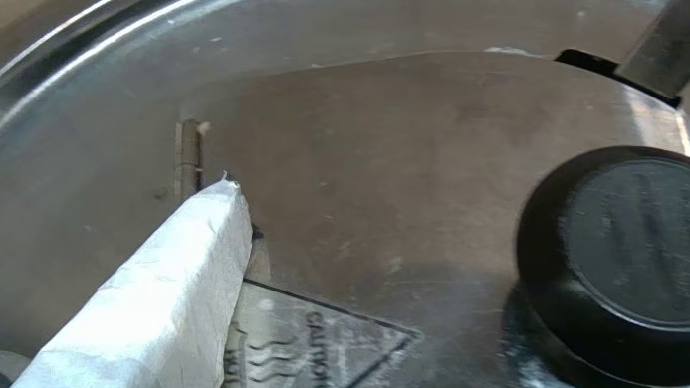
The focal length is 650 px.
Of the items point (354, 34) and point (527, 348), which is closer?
point (527, 348)

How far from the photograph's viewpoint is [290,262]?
0.14 metres

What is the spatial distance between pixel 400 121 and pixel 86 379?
0.09m

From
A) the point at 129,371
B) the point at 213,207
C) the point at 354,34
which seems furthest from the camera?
the point at 354,34

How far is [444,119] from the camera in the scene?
0.15 metres

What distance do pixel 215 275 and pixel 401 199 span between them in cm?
4.3

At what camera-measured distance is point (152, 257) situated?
114 mm

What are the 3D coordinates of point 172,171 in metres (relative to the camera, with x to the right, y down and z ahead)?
(-0.038, -0.005, 0.154)

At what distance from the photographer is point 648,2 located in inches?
6.40

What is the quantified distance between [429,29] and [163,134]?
7.0 centimetres

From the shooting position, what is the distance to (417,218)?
0.446 feet

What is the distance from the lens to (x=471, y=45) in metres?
0.16

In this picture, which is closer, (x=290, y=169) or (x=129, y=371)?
(x=129, y=371)

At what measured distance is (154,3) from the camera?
0.571 ft

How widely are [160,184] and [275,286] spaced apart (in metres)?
0.04

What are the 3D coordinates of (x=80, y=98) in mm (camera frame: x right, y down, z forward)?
(-61, -22, 163)

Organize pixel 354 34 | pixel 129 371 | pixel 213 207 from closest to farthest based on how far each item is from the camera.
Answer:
1. pixel 129 371
2. pixel 213 207
3. pixel 354 34

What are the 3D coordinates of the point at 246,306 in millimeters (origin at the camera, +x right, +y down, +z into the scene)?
(-19, 22, 130)

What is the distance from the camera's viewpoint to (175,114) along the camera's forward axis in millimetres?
160

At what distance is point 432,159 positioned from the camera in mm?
143

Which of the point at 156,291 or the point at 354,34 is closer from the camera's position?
the point at 156,291
